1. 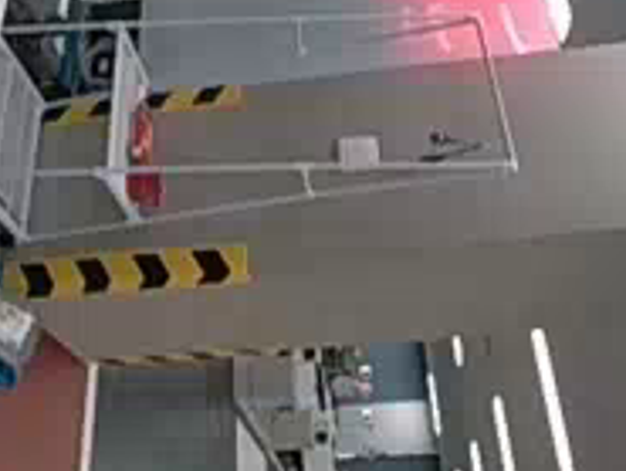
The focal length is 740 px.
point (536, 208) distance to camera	2.21 meters
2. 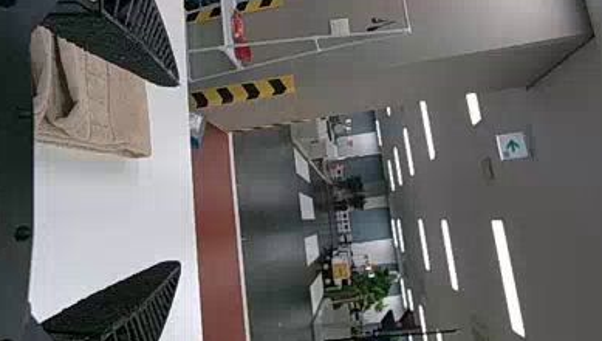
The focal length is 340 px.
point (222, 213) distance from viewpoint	2.98 meters
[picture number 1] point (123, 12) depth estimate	2.76 meters
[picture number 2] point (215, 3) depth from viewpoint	2.47 meters
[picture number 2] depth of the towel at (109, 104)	0.39 meters
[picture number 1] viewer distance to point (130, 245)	2.26 meters
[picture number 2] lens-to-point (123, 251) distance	0.44 meters
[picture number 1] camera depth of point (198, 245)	2.25 meters
